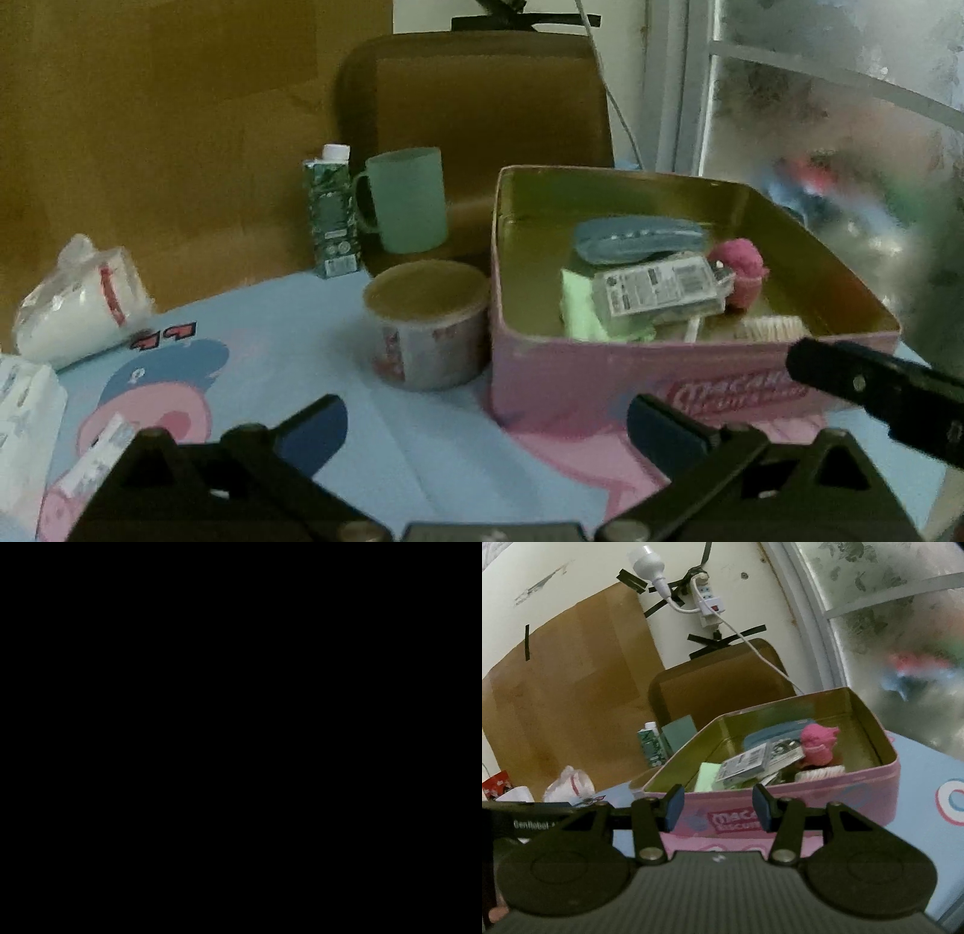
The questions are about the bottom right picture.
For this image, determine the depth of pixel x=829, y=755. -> Its depth is about 288 millimeters.
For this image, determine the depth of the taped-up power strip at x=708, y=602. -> Its depth is about 479 millimeters.
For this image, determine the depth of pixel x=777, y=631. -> Its depth is about 587 millimeters.
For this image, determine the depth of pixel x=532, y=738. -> Its depth is about 544 millimeters.
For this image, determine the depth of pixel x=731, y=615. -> Its depth is about 560 millimeters.
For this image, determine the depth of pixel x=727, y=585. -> Its depth is about 536 millimeters.
